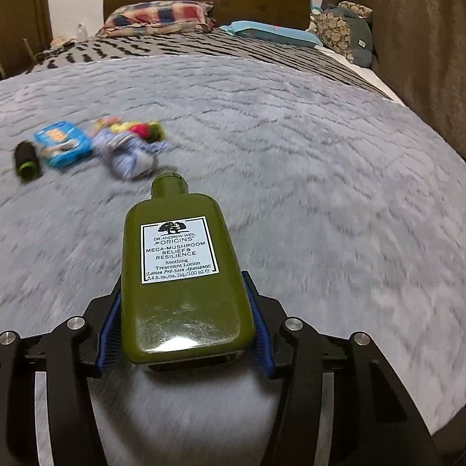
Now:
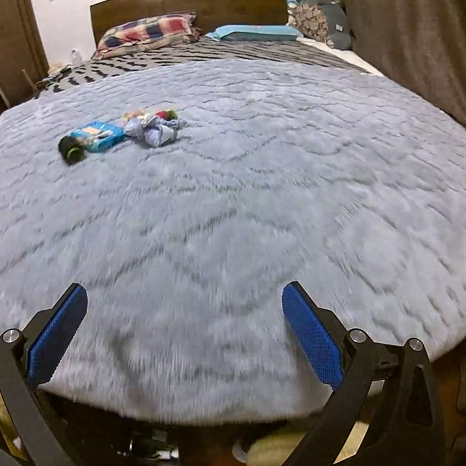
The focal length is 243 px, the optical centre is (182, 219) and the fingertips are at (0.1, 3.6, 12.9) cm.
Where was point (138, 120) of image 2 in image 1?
[110, 133]
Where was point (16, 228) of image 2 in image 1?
out of view
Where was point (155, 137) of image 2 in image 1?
[125, 167]
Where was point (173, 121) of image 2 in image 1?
[154, 144]
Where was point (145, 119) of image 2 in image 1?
[117, 137]
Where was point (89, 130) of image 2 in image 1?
[54, 134]
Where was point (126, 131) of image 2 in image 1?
[93, 147]
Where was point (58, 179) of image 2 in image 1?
[5, 203]
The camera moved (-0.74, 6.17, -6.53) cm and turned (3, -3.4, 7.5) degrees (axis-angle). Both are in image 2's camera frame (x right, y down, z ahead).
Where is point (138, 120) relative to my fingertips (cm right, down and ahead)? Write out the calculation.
Same point in image 1: (110, 133)
Lens distortion: too large to triangulate
Estimated depth ≈ 27.7 cm
Right of the camera ≈ -5.4 cm
Down from the camera ≈ -12.2 cm
Offset = (right, down, depth) - fingertips = (-5.4, -12.2, 27.7) - (0.1, 3.6, 12.9) = (-5.5, -15.8, 14.8) cm
Between the fingers? no
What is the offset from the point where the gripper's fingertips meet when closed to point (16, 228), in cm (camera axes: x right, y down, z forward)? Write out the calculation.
Same point in image 1: out of view, so can't triangulate
Estimated depth ≈ 19.9 cm
Right of the camera ≈ -16.4 cm
Down from the camera ≈ 0.9 cm
Offset = (right, down, depth) - fingertips = (-16.4, 0.9, 19.9) - (0.1, 3.6, 12.9) = (-16.5, -2.7, 7.0) cm
Between the fingers? no
